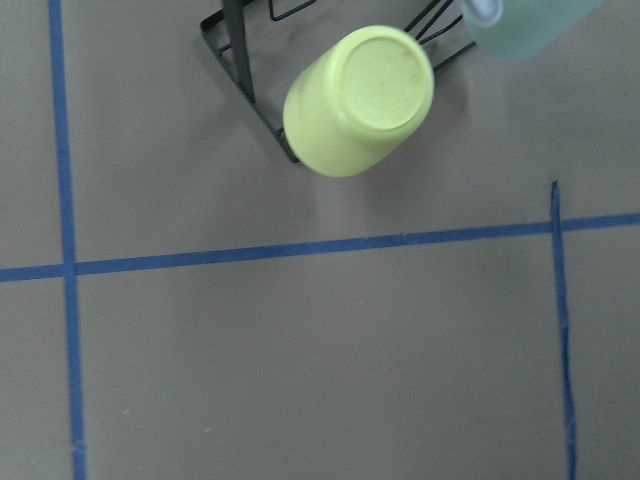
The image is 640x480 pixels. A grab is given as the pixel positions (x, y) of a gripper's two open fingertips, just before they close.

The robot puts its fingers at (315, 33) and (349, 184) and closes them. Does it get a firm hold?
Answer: Yes

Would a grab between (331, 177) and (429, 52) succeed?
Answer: Yes

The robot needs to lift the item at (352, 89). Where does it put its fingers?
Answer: [[335, 37], [374, 177]]

